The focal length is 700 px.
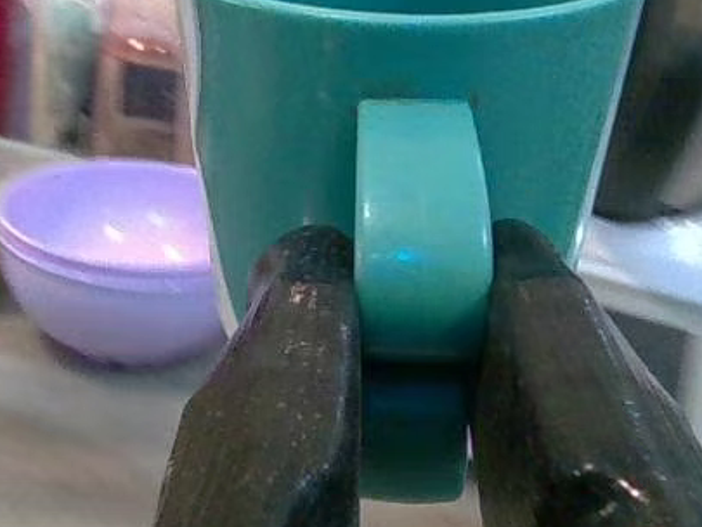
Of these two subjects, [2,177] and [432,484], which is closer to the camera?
[432,484]

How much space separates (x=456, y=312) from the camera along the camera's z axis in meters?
0.075

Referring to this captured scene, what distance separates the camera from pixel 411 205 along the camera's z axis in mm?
78

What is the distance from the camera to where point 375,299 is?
0.244ft

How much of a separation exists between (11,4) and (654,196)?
1.760 feet

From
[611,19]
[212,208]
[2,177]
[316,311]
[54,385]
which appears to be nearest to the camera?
[316,311]

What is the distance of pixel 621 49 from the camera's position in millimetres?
106

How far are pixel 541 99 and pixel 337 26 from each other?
0.031 m

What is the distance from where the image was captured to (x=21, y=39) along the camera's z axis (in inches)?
23.45

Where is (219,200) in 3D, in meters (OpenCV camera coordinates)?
(-0.023, -0.011, 0.125)

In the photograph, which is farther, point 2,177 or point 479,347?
point 2,177

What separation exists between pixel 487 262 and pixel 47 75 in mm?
597

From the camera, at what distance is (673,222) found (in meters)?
0.366

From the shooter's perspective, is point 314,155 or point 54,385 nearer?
point 314,155

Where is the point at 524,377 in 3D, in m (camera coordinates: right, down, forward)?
(0.015, 0.010, 0.064)

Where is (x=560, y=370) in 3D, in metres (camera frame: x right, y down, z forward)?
(0.019, 0.009, 0.064)

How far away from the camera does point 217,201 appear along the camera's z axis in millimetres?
126

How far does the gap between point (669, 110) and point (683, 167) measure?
66 mm

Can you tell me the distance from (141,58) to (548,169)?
1.277 feet

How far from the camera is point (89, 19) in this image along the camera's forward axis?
57.5cm

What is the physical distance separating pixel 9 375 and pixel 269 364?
12.44 inches

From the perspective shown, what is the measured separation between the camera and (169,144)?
46.2 centimetres

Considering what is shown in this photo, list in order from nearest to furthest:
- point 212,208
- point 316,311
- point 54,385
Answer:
point 316,311 → point 212,208 → point 54,385
